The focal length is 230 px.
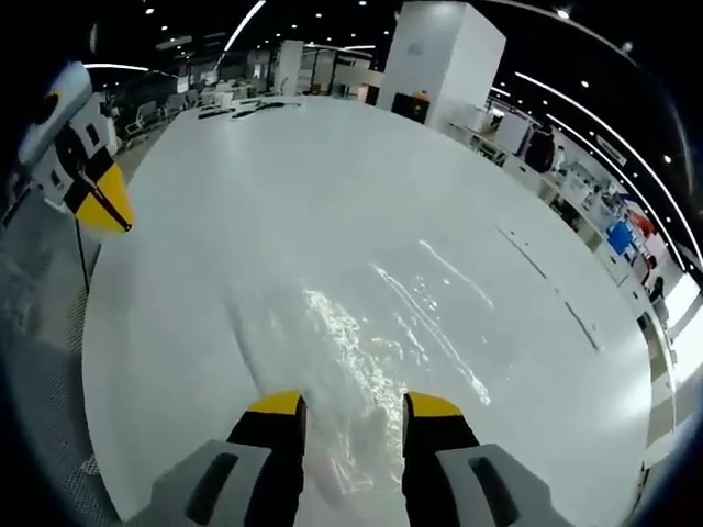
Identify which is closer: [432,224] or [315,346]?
[315,346]

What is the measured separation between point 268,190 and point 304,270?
153mm

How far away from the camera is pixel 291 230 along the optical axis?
9.23 inches

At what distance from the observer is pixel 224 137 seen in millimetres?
417

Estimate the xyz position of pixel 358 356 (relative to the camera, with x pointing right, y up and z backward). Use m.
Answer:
(0.004, -0.053, -0.161)

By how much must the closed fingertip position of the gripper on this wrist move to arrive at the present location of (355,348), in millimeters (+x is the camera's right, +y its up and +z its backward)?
(-9, 7, -37)

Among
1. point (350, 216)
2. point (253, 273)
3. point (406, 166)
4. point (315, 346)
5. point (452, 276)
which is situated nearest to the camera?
point (315, 346)

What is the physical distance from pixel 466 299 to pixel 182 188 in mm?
407

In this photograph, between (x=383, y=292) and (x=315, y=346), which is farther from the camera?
(x=383, y=292)

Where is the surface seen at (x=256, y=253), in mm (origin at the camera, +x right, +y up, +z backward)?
(-91, 28, -204)

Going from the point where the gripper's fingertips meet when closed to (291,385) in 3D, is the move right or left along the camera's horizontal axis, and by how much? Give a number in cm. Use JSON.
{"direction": "left", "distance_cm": 5.1}

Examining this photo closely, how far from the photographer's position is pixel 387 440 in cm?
12.4

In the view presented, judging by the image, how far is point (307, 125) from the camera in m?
0.55

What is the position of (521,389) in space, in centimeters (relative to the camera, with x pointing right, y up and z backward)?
(16.2, -10.2, -16.1)

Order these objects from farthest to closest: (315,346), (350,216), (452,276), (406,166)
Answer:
(406,166) > (350,216) > (452,276) > (315,346)

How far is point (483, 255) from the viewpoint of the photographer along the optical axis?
11.13 inches

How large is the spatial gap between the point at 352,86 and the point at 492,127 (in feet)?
13.96

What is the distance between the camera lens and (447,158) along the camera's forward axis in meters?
0.59

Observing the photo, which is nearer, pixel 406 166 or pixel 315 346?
pixel 315 346

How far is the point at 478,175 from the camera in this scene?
0.57 metres

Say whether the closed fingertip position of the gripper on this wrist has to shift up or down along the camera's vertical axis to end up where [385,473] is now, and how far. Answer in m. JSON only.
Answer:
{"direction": "down", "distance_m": 0.065}

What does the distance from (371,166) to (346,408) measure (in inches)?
15.83

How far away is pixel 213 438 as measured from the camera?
10.0 centimetres

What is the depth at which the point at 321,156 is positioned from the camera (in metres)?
0.39

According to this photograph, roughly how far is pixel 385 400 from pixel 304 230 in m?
0.18

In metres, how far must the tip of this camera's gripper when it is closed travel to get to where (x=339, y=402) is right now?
0.03
